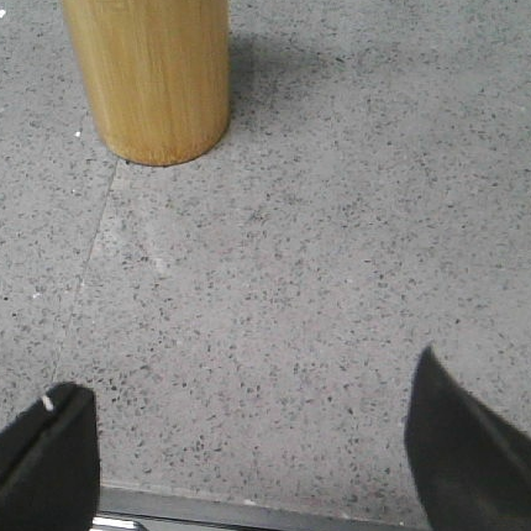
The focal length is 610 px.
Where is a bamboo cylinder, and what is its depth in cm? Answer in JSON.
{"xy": [153, 62], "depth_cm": 28.5}
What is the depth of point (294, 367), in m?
0.28
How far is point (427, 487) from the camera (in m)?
0.10
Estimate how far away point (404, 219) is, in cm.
32.6
